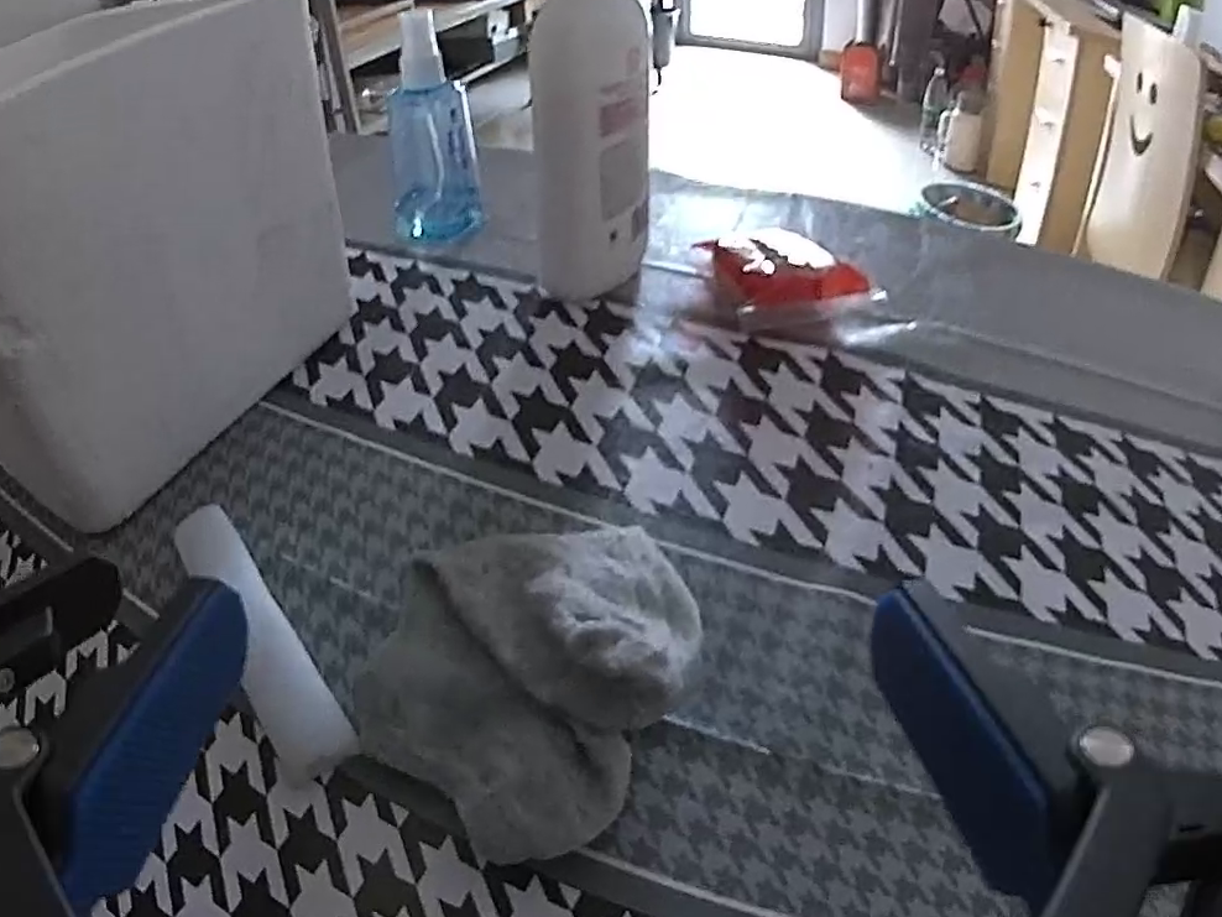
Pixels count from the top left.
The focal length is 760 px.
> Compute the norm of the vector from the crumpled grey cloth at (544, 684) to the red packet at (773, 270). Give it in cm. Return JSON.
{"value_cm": 21.8}
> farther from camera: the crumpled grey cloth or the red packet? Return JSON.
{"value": "red packet"}
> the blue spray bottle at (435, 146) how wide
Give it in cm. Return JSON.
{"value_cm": 4.6}
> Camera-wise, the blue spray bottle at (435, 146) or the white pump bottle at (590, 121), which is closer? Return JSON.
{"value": "white pump bottle"}
